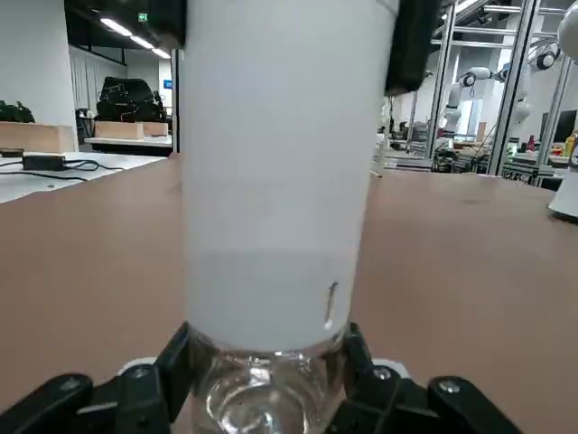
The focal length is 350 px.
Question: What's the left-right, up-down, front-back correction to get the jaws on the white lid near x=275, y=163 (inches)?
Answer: Expressed in the hand's own frame, the displacement to the white lid near x=275, y=163 is 0 inches to the right, 3 inches up and 2 inches back.

